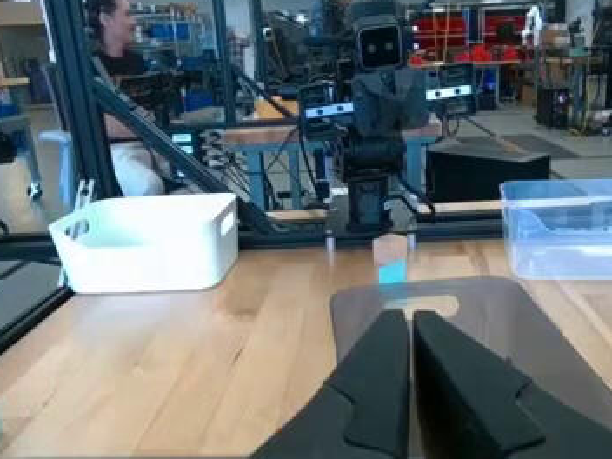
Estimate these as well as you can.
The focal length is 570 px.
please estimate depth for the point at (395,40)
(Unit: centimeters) Roughly 57.4 cm from the viewpoint.
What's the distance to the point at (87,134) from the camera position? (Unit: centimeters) Estimated at 78.5 cm.
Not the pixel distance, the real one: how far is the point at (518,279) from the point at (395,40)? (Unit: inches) Roughly 11.6 in.
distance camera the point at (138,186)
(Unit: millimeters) Roughly 854 mm from the viewpoint.
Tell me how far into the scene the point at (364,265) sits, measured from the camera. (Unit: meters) It's 0.698 m away.
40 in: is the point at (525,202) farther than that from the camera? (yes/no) no
